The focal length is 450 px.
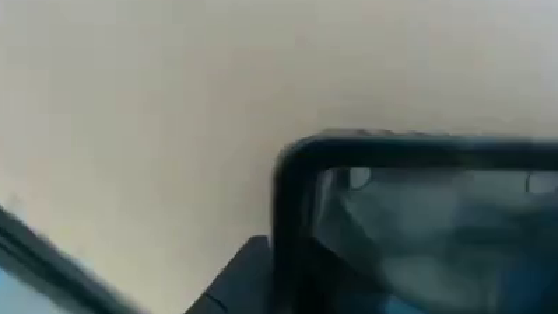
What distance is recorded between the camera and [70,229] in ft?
0.439

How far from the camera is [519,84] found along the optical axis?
12.8 centimetres

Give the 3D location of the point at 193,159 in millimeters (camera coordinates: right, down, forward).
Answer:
(-24, 1, 129)

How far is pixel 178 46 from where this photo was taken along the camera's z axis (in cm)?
11.8

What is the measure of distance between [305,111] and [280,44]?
1.9cm

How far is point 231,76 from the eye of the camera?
12.1cm

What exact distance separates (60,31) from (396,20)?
0.085 meters

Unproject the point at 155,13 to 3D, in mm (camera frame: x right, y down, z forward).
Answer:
(-31, -36, 114)

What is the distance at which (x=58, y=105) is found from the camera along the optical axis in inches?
4.73

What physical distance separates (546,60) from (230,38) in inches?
3.29

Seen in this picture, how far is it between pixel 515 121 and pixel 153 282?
118 millimetres

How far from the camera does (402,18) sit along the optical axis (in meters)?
0.119

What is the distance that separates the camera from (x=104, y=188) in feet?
0.426

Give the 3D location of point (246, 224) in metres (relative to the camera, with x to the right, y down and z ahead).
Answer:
(-0.010, 0.021, 0.137)

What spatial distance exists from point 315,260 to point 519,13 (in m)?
0.084

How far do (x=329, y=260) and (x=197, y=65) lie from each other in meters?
0.062

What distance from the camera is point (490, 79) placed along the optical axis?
12.7 cm

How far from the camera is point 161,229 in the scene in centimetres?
13.6
